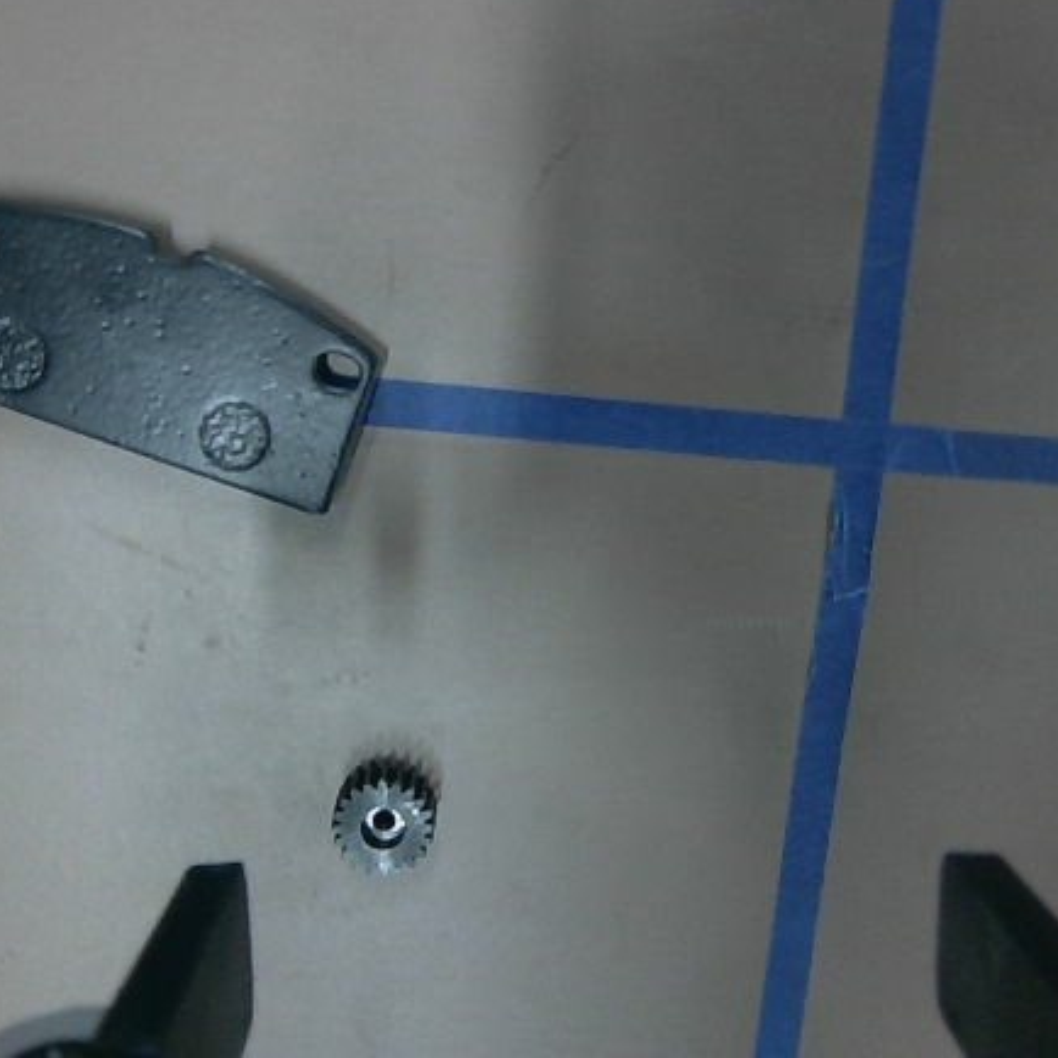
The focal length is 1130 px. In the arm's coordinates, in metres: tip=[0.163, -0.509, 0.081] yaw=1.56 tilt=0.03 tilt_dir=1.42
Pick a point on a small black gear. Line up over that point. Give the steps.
Small black gear: pixel (386, 803)
Going straight down, the gripper lands at: (547, 697)
Gap right in the picture ≈ -0.035 m
Gap up in the picture ≈ -0.020 m
Picture right, in the arm's axes = (cos(yaw), sin(yaw)) = (cos(1.56), sin(1.56)) = (0.011, 1.000)
Picture up, in the arm's axes = (-sin(yaw), cos(yaw)) = (-1.000, 0.011)
Move = gap right × picture right + gap up × picture up = -0.035 × (0.011, 1.000) + (-0.020) × (-1.000, 0.011) = (0.020, -0.035) m
Target = tip + move = (0.163, -0.509) + (0.020, -0.035) = (0.183, -0.544) m
Distance to move = √(0.020² + (-0.035)²) = 0.040 m
Lined up already (within 0.02 m)? 0.040 ≥ 0.02, so no
